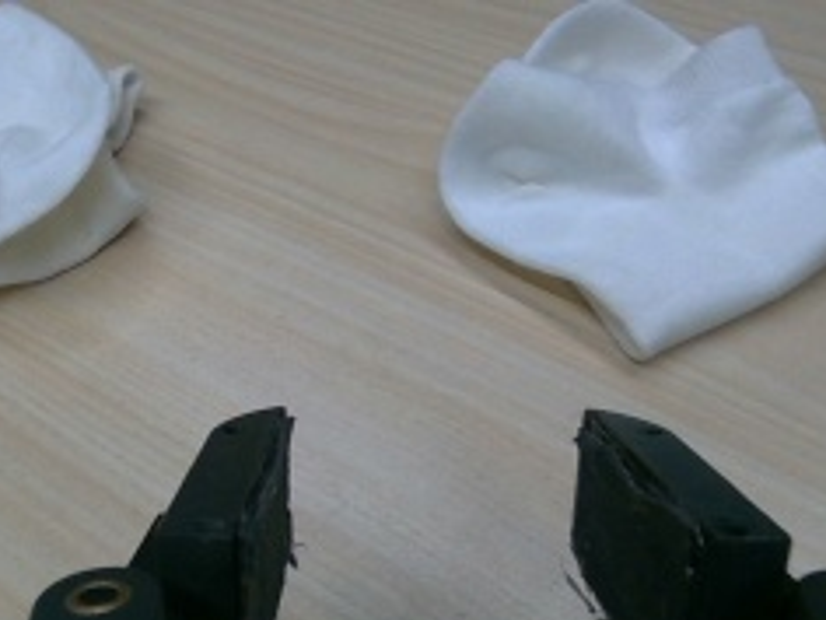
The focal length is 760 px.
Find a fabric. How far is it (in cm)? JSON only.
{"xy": [649, 176], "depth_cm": 18.4}
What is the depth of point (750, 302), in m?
0.173
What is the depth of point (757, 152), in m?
0.185
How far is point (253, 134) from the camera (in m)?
0.217
